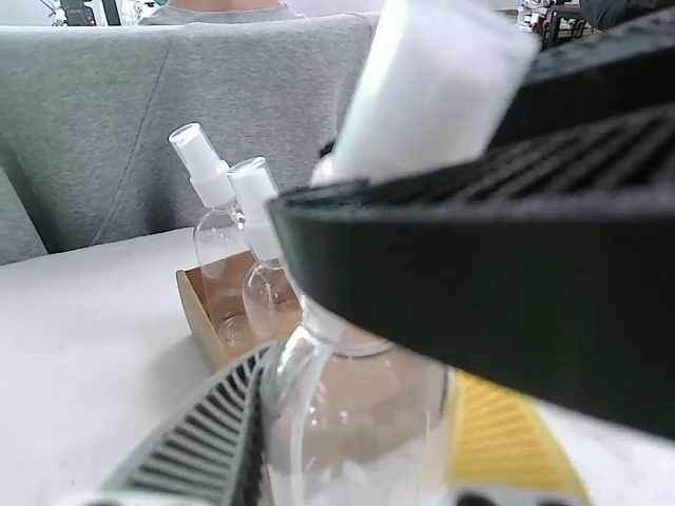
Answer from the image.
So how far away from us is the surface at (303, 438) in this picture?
9 cm
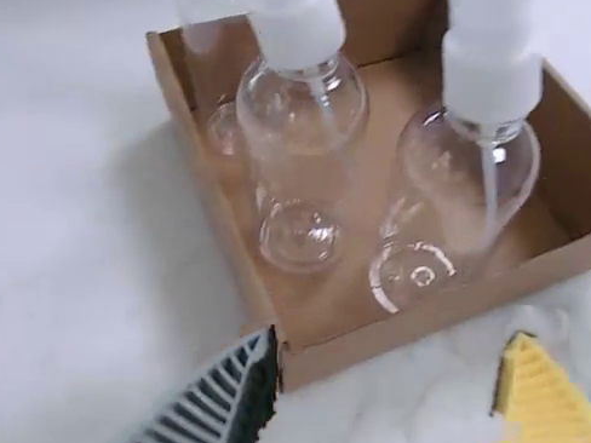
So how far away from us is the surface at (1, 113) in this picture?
29 cm
